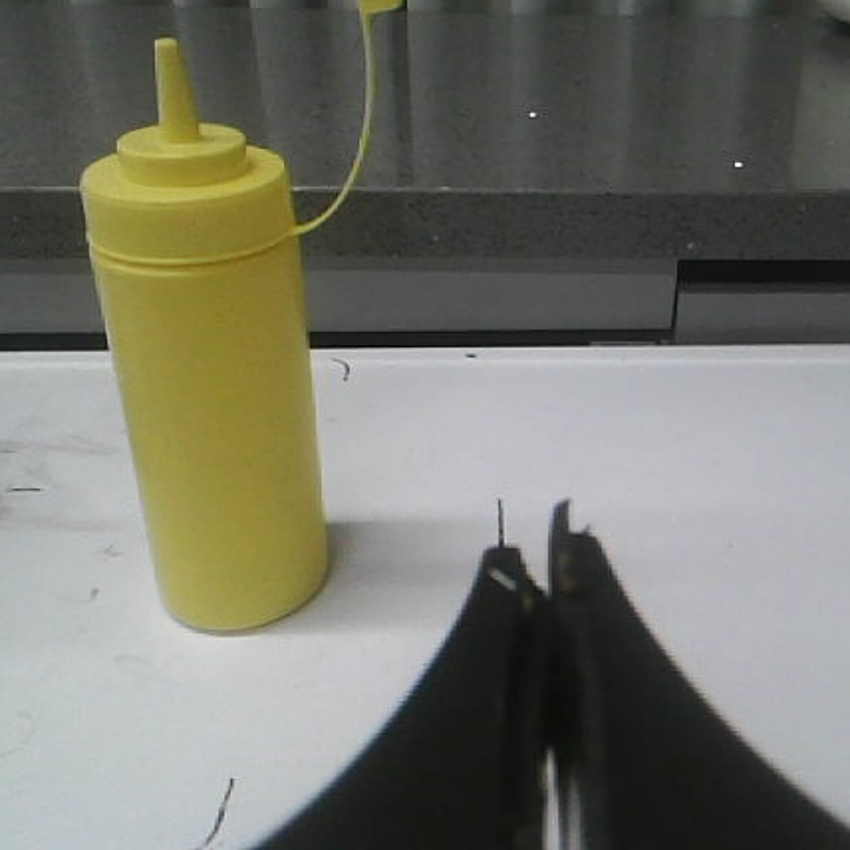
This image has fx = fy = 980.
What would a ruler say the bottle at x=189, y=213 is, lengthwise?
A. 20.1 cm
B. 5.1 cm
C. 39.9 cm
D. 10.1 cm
A
